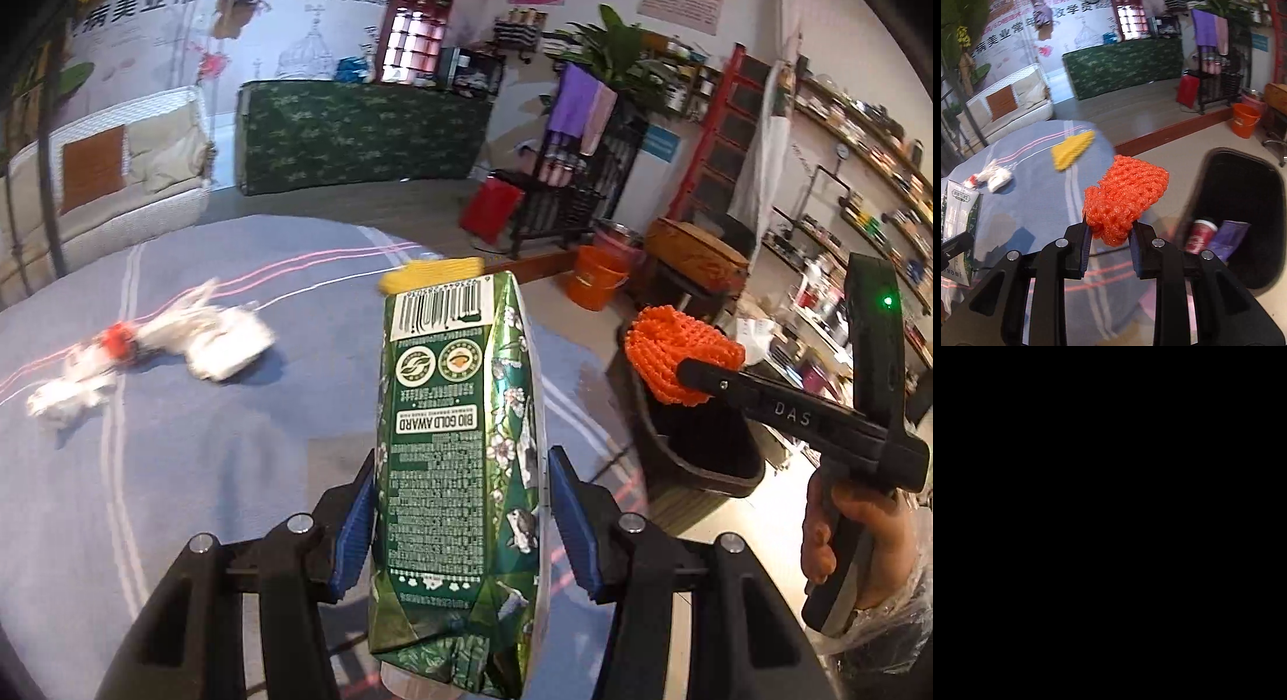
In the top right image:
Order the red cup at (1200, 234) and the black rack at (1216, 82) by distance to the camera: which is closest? red cup
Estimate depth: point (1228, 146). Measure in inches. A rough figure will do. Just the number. 45
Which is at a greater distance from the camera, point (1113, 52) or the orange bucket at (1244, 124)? point (1113, 52)
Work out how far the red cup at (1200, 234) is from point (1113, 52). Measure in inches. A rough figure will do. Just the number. 92
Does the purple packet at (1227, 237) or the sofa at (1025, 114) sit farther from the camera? sofa
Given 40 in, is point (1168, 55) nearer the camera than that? No.
